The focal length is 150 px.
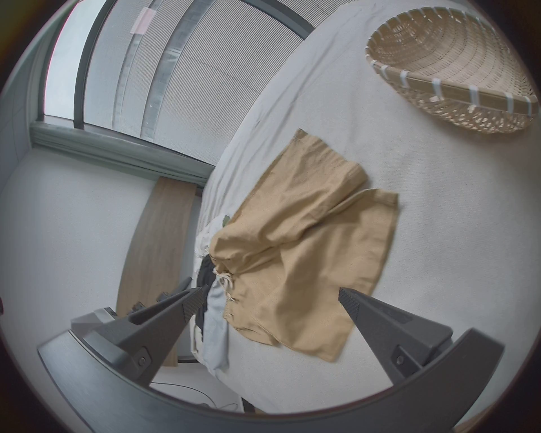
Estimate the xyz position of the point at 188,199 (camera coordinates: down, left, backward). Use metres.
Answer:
(-0.163, 0.752, -1.251)

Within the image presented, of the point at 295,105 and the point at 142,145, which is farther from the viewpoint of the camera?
the point at 142,145

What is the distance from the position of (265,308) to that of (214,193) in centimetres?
82.7

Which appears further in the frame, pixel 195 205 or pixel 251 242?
pixel 195 205

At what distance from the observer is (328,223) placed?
181mm

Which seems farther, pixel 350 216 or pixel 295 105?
pixel 295 105

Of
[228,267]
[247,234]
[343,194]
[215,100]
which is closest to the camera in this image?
[343,194]

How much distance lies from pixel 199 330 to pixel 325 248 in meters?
0.761

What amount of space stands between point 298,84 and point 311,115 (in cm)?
23.2

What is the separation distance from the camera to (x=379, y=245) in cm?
13.6

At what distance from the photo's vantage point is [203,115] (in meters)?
0.977

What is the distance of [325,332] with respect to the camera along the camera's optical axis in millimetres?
152

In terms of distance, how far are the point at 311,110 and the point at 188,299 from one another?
0.411 m

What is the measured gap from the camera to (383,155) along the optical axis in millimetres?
149

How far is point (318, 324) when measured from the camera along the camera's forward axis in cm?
16.2

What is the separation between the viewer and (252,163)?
0.499m

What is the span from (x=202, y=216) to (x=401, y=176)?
113.8cm

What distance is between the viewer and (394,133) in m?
0.137

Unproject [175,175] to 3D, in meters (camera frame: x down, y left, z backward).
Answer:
(-0.399, 0.899, -1.222)

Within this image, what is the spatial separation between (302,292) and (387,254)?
110 mm

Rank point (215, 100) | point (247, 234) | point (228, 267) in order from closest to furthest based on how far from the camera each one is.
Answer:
point (247, 234), point (228, 267), point (215, 100)

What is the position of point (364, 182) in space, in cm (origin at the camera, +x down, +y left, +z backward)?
(-4.4, -12.3, -16.6)

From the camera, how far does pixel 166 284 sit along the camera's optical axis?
78.8cm
